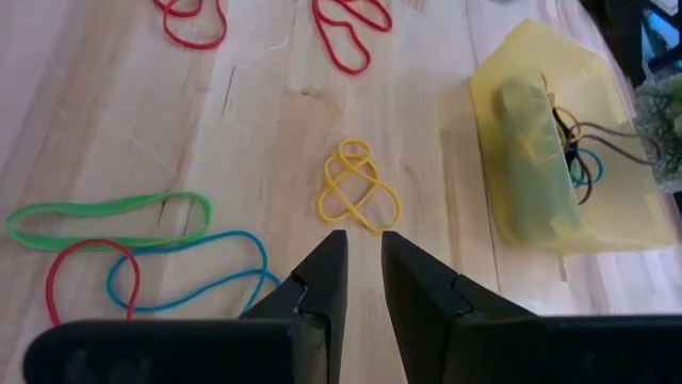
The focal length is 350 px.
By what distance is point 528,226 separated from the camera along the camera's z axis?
0.250m

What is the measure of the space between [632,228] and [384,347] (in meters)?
0.243

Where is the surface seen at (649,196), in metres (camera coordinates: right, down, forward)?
(0.253, 0.006, 0.281)

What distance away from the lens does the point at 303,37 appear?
250 millimetres

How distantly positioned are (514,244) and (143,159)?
26.3 cm

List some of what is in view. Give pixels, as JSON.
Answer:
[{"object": "yellow band", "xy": [357, 192]}]

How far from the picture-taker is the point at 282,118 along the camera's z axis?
0.219 metres

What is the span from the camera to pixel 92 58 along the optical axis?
17.7 cm

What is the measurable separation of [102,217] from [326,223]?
112 mm

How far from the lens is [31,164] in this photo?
15.1 centimetres

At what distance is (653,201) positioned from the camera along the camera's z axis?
0.277m

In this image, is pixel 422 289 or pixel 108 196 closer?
pixel 422 289

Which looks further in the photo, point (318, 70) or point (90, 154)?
point (318, 70)

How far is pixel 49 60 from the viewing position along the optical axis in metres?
0.168

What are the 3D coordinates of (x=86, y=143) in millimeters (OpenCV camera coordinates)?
(-120, -22, 163)

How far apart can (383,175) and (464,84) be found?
0.149 m

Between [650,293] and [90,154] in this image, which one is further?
[650,293]

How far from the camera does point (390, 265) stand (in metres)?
0.096
